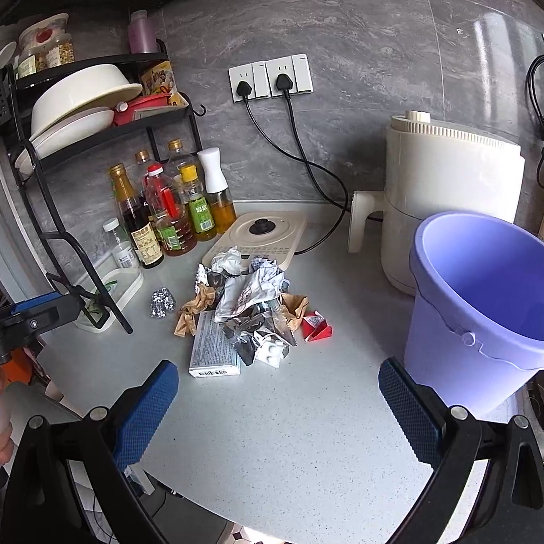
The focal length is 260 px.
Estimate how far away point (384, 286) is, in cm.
39.0
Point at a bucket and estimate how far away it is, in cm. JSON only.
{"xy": [495, 305], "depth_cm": 23.9}
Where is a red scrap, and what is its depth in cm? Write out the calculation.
Pixel: (317, 326)
Endpoints: (302, 329), (327, 323)
Span in pixels = √((327 − 302)² + (329 − 323)²) = 26 px
Physical span ≈ 3.6 cm
Distance from the camera = focal length × physical span ÷ span in pixels = 260 × 3.6 ÷ 26 = 36.0 cm
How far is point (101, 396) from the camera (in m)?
0.294
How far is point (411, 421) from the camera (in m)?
0.074
